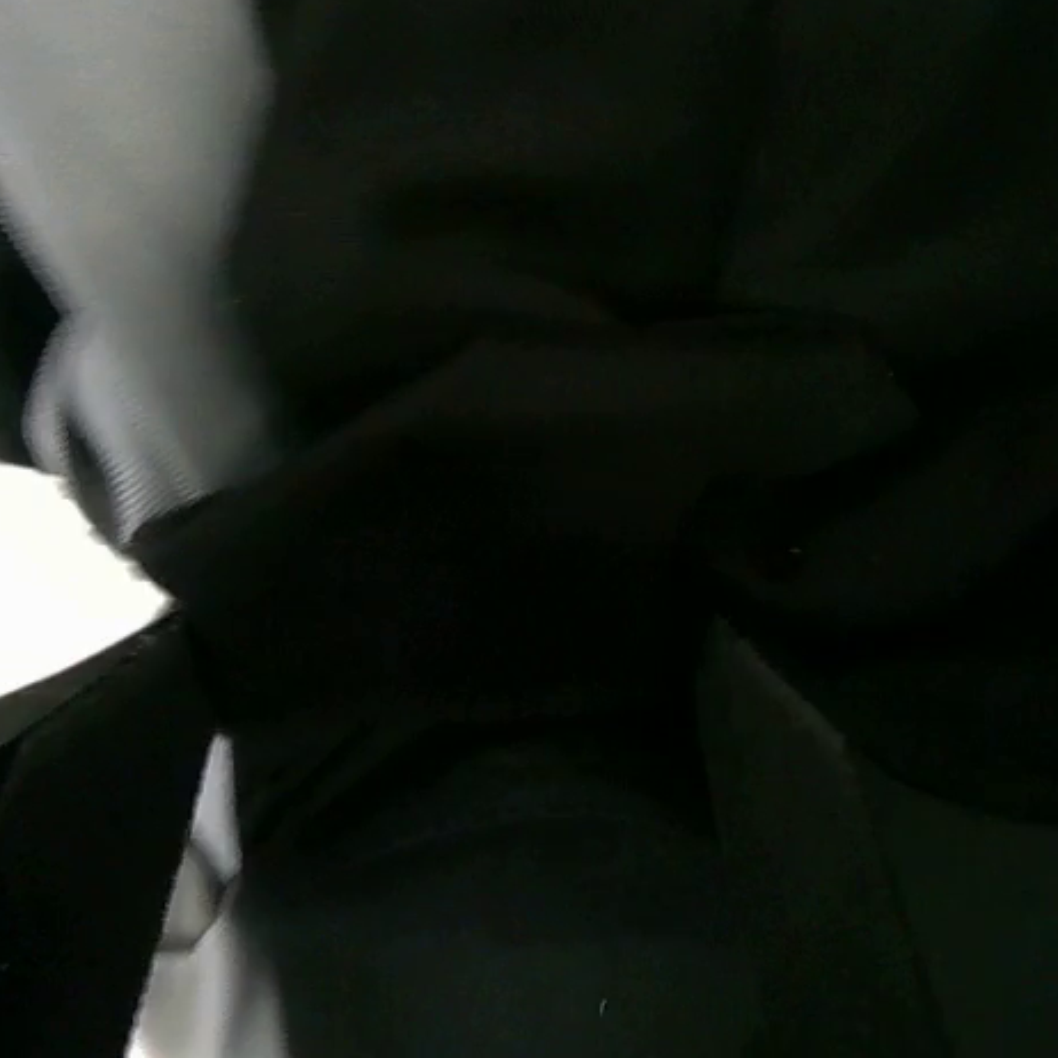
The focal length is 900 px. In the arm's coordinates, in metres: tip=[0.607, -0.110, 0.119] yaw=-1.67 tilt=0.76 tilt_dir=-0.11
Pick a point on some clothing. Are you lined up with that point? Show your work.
Clothing: pixel (658, 305)
Going straight down, the gripper lands at: (456, 617)
Offset right in the image: about 0.026 m
Offset up in the image: about 0.048 m
Image right, in the arm's axes = (cos(yaw), sin(yaw)) = (cos(-1.67), sin(-1.67)) = (-0.099, -0.995)
Image up, in the arm's axes = (-sin(yaw), cos(yaw)) = (0.995, -0.099)
Move = offset right * image right + offset up * image up = 0.026 * (-0.099, -0.995) + 0.048 * (0.995, -0.099) = (0.045, -0.031) m
Goal = tip + move = (0.607, -0.110) + (0.045, -0.031) = (0.652, -0.141) m
Distance to move = sqrt(0.045^2 + (-0.031)^2) = 0.055 m
Lined up (within 0.02 m)? 0.055 >= 0.02, so no
